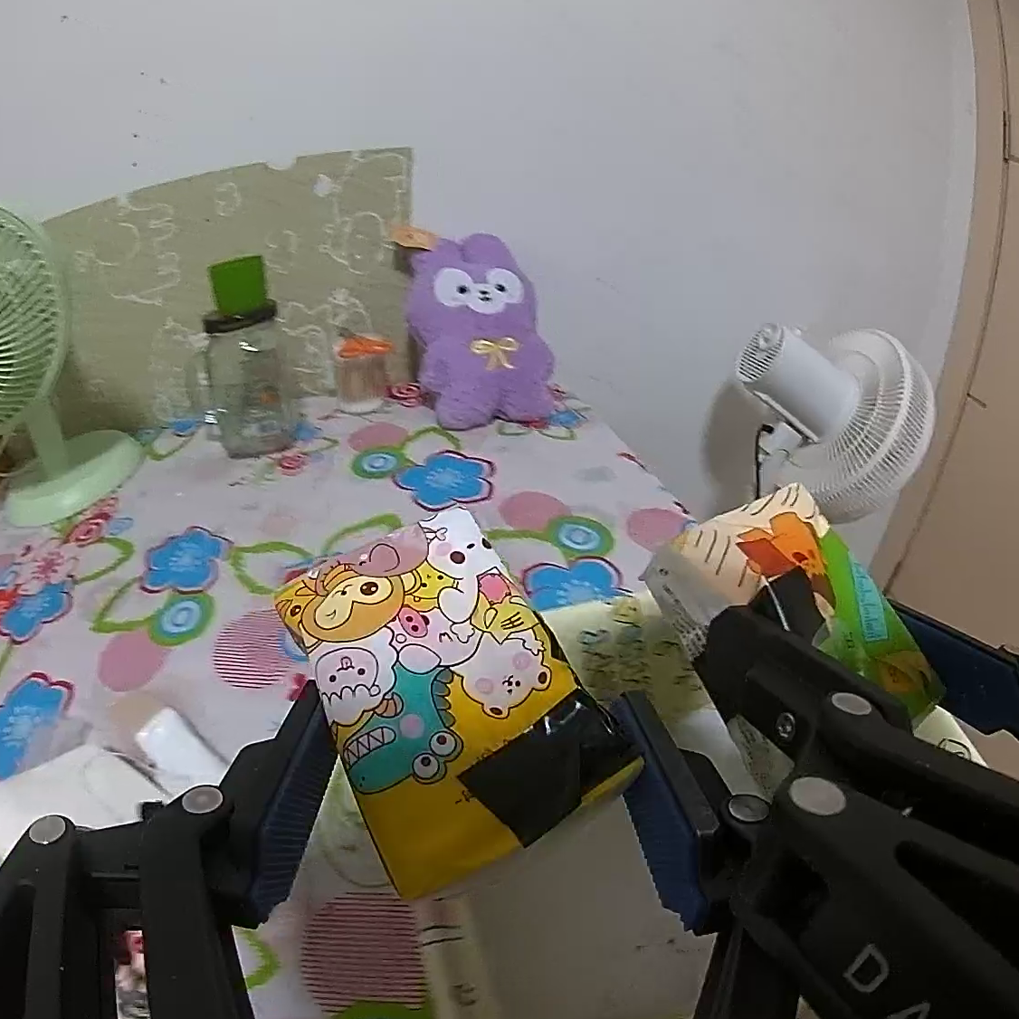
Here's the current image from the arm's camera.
Prompt: To describe the purple plush compared to the yellow cartoon tissue pack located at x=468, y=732 in real life, which word is inaccurate, bigger or smaller?
Response: smaller

Prompt: If the true camera distance of the purple plush were mistakenly recorded as the distance of the yellow cartoon tissue pack, would the recorded value for the yellow cartoon tissue pack be too low or too high?
Response: too high

Prompt: If the image is revealed gradually from the bottom up, which of the purple plush or the yellow cartoon tissue pack appears last?
Response: the purple plush

Prompt: A slot cut to match the width of the purple plush is used for the yellow cartoon tissue pack. Is the slot too wide or too narrow for it?
Response: too wide

